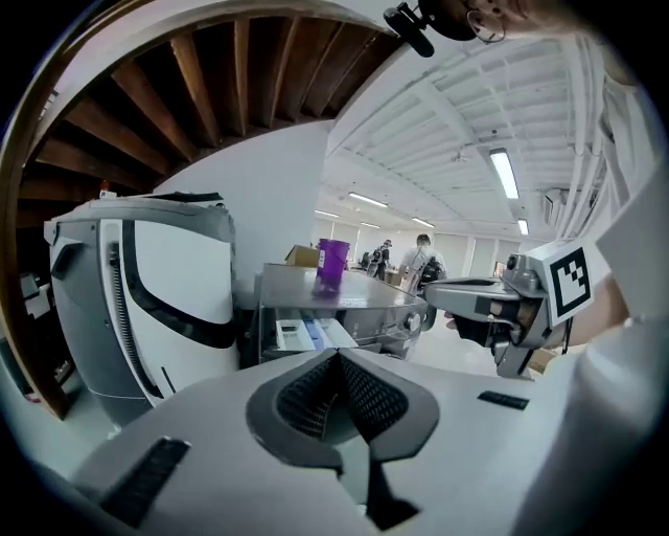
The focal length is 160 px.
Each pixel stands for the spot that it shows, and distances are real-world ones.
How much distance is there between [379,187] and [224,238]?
3.72 metres

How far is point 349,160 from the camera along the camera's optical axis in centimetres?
230.4

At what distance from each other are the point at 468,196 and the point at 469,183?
575mm

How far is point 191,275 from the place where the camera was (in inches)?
13.85

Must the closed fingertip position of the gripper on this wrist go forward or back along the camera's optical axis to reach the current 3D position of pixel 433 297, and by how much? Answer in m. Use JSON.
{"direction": "forward", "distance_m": 0.060}

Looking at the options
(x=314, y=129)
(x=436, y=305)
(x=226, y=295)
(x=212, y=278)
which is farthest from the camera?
(x=314, y=129)

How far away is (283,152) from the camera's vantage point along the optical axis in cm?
140.2

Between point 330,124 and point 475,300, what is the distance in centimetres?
226.1

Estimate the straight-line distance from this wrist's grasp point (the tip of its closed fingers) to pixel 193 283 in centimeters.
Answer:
47.2

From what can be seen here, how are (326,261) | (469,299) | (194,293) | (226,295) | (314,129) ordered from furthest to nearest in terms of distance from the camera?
(314,129) > (326,261) > (226,295) > (194,293) > (469,299)

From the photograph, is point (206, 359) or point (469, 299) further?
point (206, 359)

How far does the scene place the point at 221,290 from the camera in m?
0.46

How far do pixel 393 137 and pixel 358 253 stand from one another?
15.517ft

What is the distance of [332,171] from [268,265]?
121.18 inches

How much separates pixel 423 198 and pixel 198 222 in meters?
3.97

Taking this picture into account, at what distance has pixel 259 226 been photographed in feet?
4.92

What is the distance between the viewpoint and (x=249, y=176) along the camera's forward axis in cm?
132.0

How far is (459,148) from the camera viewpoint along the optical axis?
4.703ft

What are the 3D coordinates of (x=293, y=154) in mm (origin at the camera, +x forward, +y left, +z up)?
(1455, 432, 1219)

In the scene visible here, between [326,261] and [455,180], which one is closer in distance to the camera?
[326,261]

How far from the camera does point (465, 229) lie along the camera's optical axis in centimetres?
422.7

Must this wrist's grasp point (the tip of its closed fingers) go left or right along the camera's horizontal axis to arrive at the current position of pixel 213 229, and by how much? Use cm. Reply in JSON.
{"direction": "left", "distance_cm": 37.1}

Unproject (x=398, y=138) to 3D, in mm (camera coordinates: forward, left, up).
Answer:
(1708, -895, 1766)

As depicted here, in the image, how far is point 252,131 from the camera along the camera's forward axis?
46.14 inches

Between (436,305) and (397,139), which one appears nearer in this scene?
(436,305)

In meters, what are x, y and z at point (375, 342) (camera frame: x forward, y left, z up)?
(0.437, -0.127, -0.225)

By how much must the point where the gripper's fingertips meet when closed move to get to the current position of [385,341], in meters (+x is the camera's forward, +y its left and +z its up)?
(0.344, -0.155, -0.180)
